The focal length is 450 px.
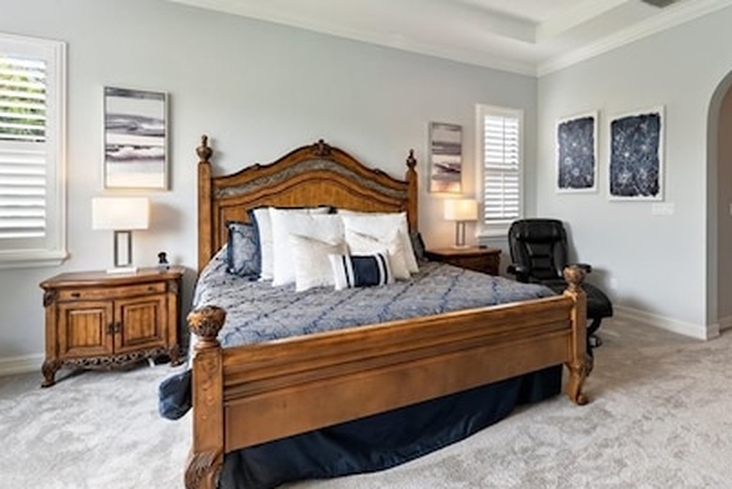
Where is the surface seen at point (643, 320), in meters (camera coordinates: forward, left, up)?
(4.17, -2.77, -0.76)

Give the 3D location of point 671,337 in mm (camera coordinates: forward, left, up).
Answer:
(3707, -2726, -824)

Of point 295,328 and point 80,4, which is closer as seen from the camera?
point 295,328

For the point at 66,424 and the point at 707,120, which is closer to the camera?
the point at 66,424

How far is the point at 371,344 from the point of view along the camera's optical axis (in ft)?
6.74

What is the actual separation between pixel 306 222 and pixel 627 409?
2476 millimetres

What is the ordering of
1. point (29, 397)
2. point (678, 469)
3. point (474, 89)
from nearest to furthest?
point (678, 469) → point (29, 397) → point (474, 89)

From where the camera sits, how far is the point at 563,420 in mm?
2426

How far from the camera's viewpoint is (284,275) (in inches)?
125

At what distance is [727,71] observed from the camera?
3229 millimetres

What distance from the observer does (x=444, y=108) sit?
4.81m

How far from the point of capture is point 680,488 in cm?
180

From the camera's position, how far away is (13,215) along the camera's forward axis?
363 cm

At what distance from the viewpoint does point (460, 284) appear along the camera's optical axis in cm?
296

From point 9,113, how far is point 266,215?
6.14 ft

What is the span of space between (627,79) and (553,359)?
3.23 m

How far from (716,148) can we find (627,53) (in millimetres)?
1304

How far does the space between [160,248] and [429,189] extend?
2.55 m

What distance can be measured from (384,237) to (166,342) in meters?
1.73

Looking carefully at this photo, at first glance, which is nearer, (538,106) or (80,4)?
(80,4)

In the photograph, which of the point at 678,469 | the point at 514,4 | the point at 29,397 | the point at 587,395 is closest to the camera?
the point at 678,469

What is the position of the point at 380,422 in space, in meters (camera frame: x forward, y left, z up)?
(2.23, -0.09, -0.84)

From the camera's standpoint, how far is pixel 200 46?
3.94 meters
